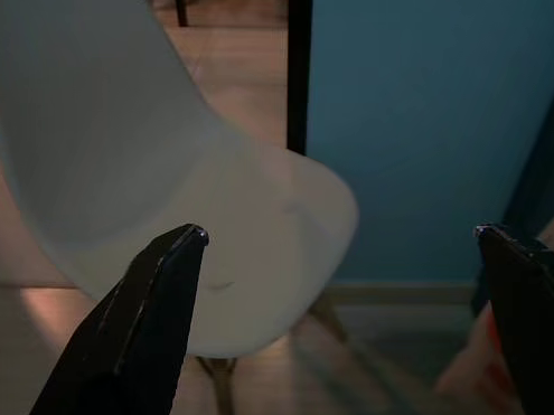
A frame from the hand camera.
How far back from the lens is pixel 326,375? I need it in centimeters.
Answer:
Around 91.1 cm
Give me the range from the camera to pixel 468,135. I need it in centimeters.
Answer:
Around 78.8 cm
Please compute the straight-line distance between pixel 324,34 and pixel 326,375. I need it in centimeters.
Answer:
Around 63.9 cm
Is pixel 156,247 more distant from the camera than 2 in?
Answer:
Yes
